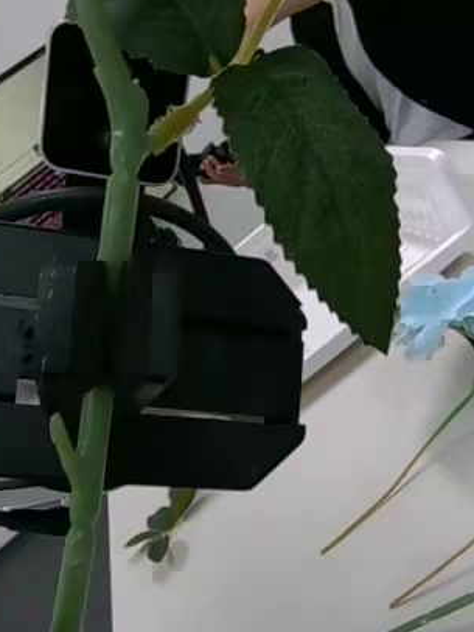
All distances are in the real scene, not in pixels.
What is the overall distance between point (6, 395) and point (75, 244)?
4.3cm

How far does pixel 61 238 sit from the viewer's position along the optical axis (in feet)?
0.526

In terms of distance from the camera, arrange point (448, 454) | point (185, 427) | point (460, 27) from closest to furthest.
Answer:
point (185, 427) < point (448, 454) < point (460, 27)

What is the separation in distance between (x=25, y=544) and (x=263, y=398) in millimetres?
2889

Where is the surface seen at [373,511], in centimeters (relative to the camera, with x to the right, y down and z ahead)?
(11.1, 15.9, 48.6)

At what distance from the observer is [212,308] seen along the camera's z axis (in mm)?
168

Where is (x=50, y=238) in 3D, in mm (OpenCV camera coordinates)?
(-48, -20, 159)

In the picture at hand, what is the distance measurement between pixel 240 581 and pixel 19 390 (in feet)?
1.405

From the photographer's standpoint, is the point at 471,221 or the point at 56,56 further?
the point at 471,221

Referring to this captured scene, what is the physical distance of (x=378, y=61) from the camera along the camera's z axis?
4.191 feet

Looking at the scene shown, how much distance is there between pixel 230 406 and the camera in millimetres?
168

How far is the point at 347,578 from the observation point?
448mm

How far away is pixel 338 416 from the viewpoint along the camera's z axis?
2.033 ft

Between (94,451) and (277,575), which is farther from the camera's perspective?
(277,575)

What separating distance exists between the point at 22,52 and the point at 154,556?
7.036 ft

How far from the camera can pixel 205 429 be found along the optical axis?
162 millimetres

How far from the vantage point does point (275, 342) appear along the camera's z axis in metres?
0.174

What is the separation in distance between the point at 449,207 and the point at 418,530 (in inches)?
15.21

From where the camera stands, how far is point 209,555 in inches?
22.48

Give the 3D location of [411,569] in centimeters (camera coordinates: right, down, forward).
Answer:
(12.4, 18.0, 42.1)

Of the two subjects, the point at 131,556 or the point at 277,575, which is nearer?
the point at 277,575

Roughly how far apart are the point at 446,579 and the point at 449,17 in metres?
1.075

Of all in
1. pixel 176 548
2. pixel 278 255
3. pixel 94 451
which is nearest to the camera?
pixel 94 451
